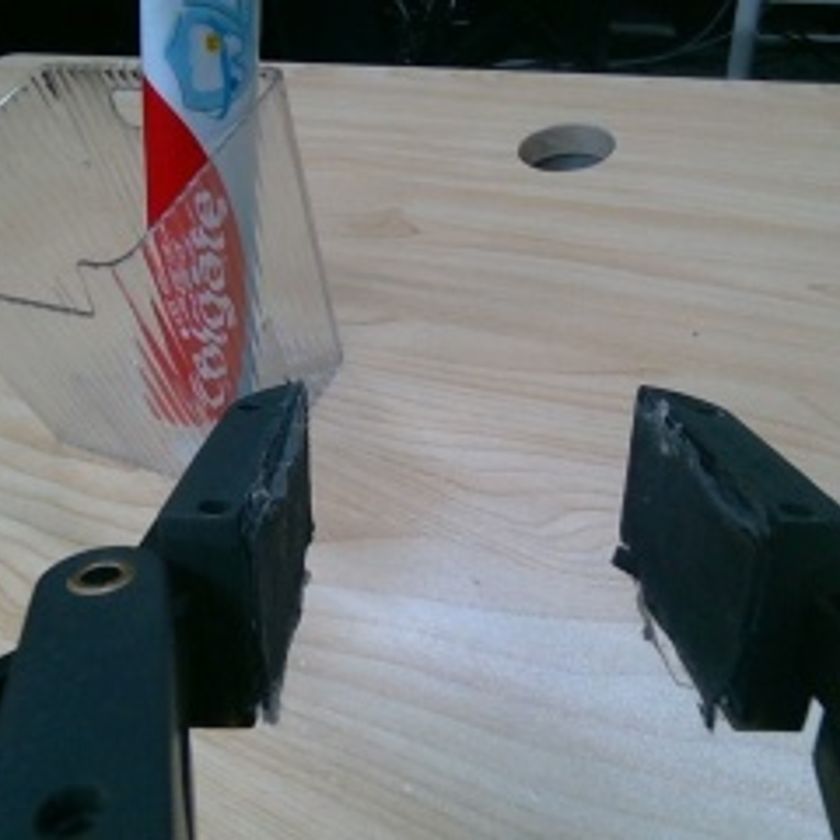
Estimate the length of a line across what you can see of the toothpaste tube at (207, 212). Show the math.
Actual span ≈ 2.9 cm
Edge pixels: (148, 211), (249, 214)
Span in the image = √((249 − 148)² + (214 − 211)²) = 101 px
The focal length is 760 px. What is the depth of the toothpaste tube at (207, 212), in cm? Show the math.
Depth = focal length × actual span ÷ span in the image = 760 × 2.9 ÷ 101 = 21.8 cm
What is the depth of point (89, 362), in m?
0.24
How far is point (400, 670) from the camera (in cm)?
21.8
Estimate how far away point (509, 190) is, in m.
0.38
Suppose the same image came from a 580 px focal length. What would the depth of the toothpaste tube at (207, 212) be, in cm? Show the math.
Depth = focal length × actual span ÷ span in the image = 580 × 2.9 ÷ 101 = 16.7 cm
